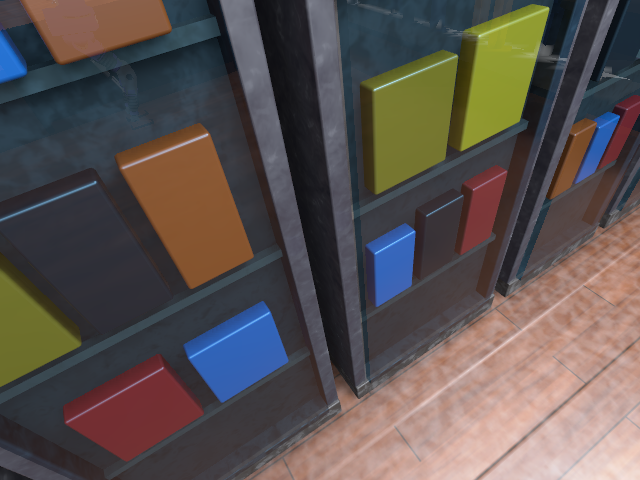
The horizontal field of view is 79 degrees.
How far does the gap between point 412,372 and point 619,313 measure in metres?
0.851

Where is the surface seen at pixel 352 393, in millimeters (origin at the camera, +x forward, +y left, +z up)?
(1412, -119, -561)

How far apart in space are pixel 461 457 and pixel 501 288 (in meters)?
0.689

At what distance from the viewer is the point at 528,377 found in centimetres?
137.7

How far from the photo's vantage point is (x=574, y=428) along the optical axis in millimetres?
1246

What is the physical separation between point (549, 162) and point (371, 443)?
105.3cm

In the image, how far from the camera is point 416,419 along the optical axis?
1323 mm

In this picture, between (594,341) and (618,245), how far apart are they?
56.0 cm

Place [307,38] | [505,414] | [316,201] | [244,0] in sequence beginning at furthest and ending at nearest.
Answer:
[505,414] → [316,201] → [307,38] → [244,0]

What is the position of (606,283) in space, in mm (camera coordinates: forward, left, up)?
(1606, -1191, -181)

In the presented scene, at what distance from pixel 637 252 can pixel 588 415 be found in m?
0.848

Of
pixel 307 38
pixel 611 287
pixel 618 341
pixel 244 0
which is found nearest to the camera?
pixel 244 0

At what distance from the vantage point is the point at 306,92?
24.65 inches

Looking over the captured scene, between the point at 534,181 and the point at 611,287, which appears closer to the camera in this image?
the point at 534,181

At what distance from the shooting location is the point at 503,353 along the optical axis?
57.06 inches

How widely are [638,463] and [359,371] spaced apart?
86.8 centimetres

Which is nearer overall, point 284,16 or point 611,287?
point 284,16

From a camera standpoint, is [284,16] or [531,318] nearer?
[284,16]

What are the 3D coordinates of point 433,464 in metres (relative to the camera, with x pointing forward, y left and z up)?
(1.223, -0.359, -0.711)

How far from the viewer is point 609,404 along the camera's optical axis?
128.3 cm

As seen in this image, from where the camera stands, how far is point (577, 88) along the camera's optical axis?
3.251ft

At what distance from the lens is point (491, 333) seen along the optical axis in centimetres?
151.2

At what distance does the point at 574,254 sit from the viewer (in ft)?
5.675
